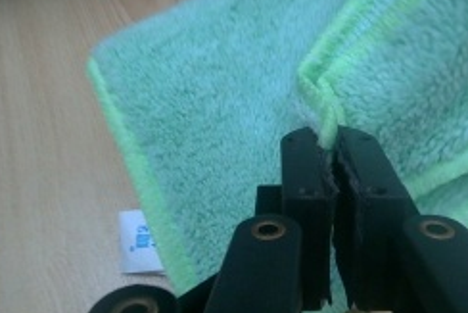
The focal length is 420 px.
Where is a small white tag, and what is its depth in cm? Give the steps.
Pixel: (139, 248)
Edges: (139, 209), (142, 271)
Apparent span = sqrt((142 - 139)^2 + (271 - 209)^2) = 62 px
Actual span ≈ 2.1 cm
Depth = focal length * actual span / apparent span = 420 * 2.1 / 62 = 14.2 cm
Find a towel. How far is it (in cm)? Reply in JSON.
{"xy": [457, 83], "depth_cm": 9.4}
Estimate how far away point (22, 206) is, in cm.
15.8
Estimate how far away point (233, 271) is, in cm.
6.0
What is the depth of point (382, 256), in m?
0.072
